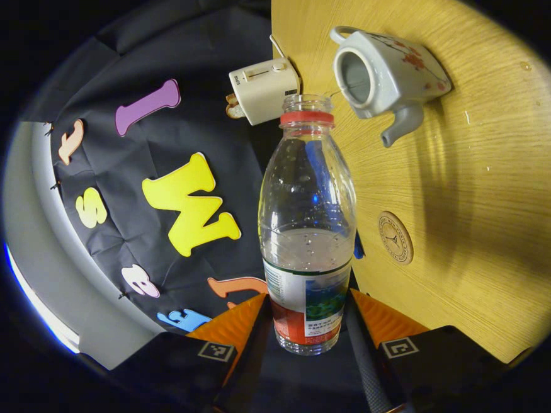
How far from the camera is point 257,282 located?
0.712 metres

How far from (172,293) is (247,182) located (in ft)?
2.332

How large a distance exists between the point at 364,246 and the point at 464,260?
385 mm

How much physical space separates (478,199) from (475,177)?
0.024 metres

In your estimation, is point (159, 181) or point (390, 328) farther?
point (159, 181)

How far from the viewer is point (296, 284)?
0.098 metres

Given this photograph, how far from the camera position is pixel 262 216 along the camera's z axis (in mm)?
107

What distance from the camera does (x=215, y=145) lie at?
59.6cm

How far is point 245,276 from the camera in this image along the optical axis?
71.2 centimetres

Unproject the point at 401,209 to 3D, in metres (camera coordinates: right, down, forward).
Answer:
(0.192, 0.006, 0.262)

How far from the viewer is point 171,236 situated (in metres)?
0.705

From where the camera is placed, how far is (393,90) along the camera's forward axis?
9.8 centimetres

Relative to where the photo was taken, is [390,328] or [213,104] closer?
[390,328]

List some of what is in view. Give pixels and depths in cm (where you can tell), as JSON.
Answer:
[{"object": "round wooden coaster", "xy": [395, 237], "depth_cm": 31.1}, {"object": "teapot", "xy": [386, 74], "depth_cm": 9.3}, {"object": "clear water bottle", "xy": [306, 231]}]

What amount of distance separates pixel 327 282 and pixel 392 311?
0.051 m

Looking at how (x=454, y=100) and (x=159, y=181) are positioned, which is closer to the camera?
(x=454, y=100)

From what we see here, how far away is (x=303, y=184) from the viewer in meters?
0.096

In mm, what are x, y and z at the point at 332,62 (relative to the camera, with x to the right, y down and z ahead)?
(79, -276, 240)
